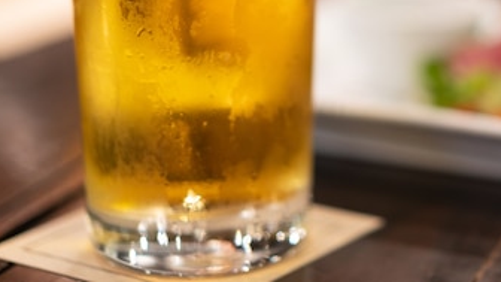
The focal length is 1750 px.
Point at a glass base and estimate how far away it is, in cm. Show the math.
Pixel: (199, 242)
Endpoints: (94, 245), (303, 239)
Size in pixels = sqrt((303 - 94)^2 + (245 - 239)^2) = 209 px
True size ≈ 5.5 cm
Distance from the camera = focal length * true size / size in pixels = 1750 * 5.5 / 209 = 46.1 cm
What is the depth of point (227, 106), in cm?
45.6
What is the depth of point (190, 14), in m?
0.451
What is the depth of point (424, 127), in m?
0.551
